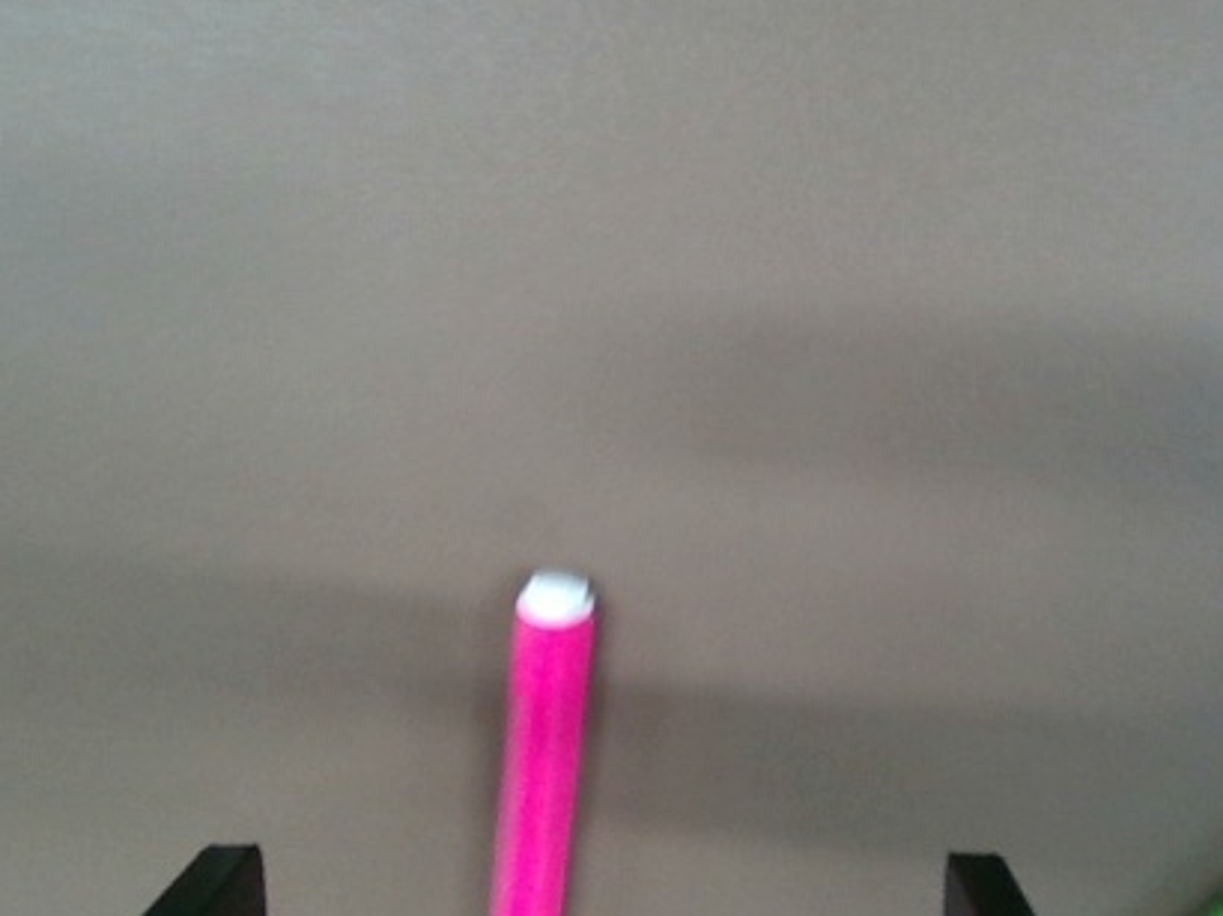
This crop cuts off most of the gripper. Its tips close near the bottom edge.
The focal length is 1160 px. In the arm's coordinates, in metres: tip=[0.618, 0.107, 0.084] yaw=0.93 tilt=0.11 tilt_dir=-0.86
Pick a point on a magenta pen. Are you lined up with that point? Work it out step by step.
Magenta pen: at (550, 666)
Going straight down, the gripper lands at: (647, 656)
Offset right in the picture ≈ -0.019 m
Offset up in the picture ≈ 0.001 m
Picture right, in the arm's axes = (cos(yaw), sin(yaw)) = (cos(0.93), sin(0.93)) = (0.598, 0.802)
Picture up, in the arm's axes = (-sin(yaw), cos(yaw)) = (-0.802, 0.598)
Move = offset right × picture right + offset up × picture up = -0.019 × (0.598, 0.802) + 0.001 × (-0.802, 0.598) = (-0.012, -0.015) m
New position = tip + move = (0.618, 0.107) + (-0.012, -0.015) = (0.606, 0.092) m
Length of the move = √((-0.012)² + (-0.015)²) = 0.019 m
Lined up (within 0.02 m)? 0.019 < 0.02, so yes
